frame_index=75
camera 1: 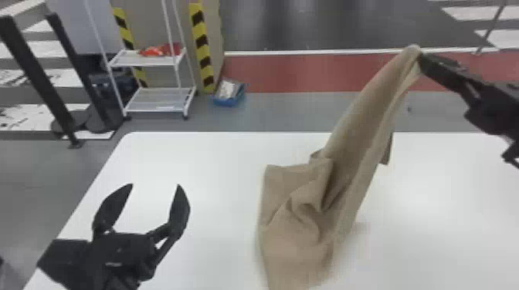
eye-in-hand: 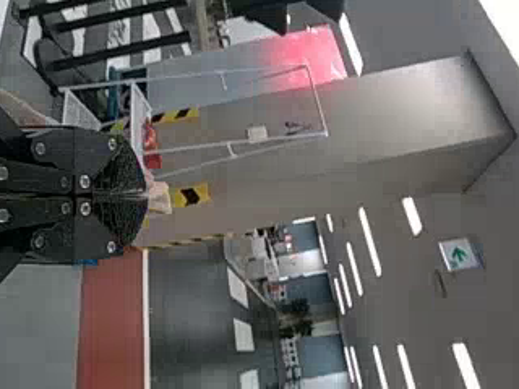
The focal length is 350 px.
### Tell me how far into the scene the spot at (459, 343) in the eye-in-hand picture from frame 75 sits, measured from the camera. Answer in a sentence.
The depth of the spot at (459, 343) in the eye-in-hand picture from frame 75 is 3.36 m.

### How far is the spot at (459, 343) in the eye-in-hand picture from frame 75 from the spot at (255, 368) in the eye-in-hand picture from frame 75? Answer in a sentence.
Going straight from the spot at (459, 343) in the eye-in-hand picture from frame 75 to the spot at (255, 368) in the eye-in-hand picture from frame 75 covers 5.27 m.

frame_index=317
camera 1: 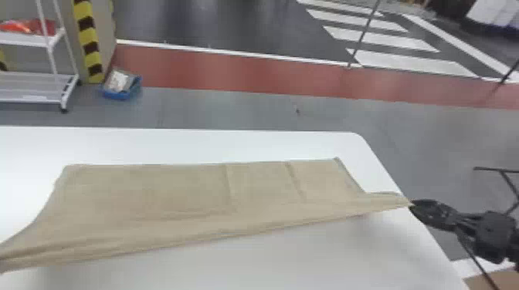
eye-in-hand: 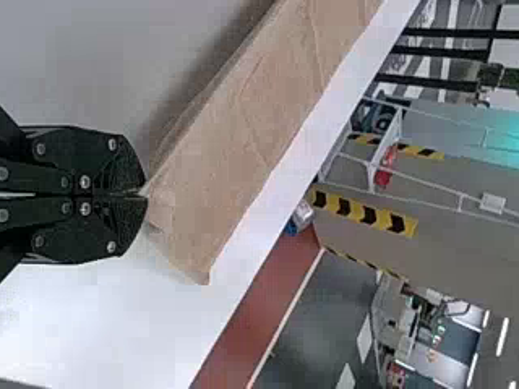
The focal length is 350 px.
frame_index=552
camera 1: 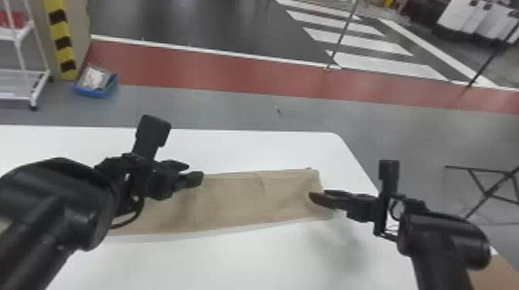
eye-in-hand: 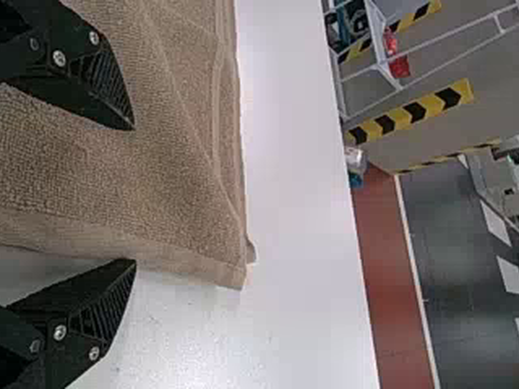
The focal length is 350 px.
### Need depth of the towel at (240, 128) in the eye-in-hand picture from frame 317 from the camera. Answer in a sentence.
The depth of the towel at (240, 128) in the eye-in-hand picture from frame 317 is 0.44 m.

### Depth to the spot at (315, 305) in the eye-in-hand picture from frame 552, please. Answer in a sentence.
The camera is separated from the spot at (315, 305) in the eye-in-hand picture from frame 552 by 0.31 m.

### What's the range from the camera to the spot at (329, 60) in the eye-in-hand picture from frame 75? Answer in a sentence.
Measured from the camera, the spot at (329, 60) in the eye-in-hand picture from frame 75 is 2.50 m away.

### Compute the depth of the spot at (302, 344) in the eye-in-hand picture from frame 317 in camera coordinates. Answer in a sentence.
From the lens, the spot at (302, 344) in the eye-in-hand picture from frame 317 is about 3.69 m away.

